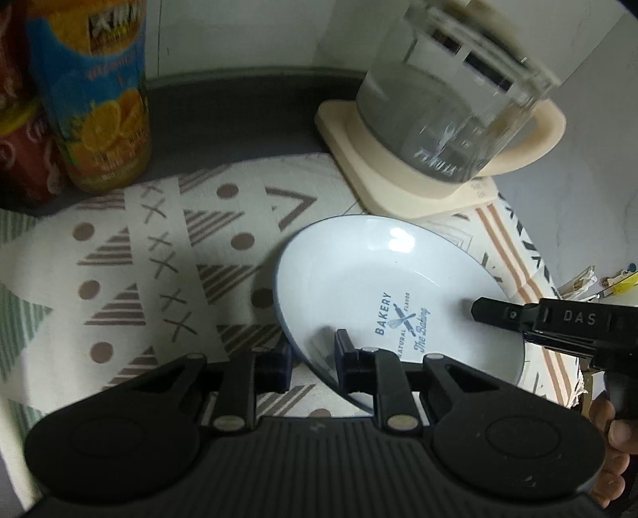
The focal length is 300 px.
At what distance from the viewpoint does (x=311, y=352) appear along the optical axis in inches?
5.65

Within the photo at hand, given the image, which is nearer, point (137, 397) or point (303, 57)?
point (137, 397)

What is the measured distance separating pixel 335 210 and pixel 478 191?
0.656ft

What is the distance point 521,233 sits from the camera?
14.56 inches

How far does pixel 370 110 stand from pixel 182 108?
0.584 ft

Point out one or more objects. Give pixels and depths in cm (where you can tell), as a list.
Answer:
- red can (24, 159)
- glass kettle (451, 100)
- white plate (383, 275): 21.2 cm
- orange juice bottle (96, 92): 12.0 cm

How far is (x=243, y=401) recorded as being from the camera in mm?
69

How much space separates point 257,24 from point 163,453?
318mm

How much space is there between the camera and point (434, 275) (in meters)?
0.220

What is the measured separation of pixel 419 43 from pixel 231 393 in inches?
9.69

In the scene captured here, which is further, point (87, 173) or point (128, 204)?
point (128, 204)

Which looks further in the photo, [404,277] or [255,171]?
[255,171]

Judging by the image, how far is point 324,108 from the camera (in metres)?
0.294

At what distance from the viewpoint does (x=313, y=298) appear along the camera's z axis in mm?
181

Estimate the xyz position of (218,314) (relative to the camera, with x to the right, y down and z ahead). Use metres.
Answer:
(-0.067, 0.033, 0.197)

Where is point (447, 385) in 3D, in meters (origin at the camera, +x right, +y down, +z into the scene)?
(0.038, 0.035, 0.076)

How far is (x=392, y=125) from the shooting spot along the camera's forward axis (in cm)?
22.7

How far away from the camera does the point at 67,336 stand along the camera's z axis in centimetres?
15.0
